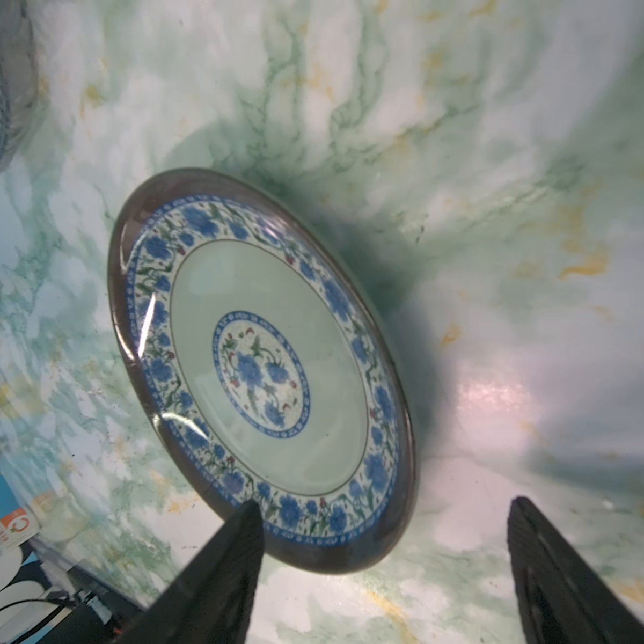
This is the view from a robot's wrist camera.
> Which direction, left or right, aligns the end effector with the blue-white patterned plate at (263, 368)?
To grasp the blue-white patterned plate at (263, 368), the jaws have to slide left.
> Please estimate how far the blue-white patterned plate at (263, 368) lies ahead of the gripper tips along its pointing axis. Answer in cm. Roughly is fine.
Only counting the approach direction, the blue-white patterned plate at (263, 368) is forward of the fingertip plane by 6 cm.
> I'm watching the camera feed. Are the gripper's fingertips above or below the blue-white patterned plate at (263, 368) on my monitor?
In the photo, the gripper's fingertips are below the blue-white patterned plate at (263, 368).
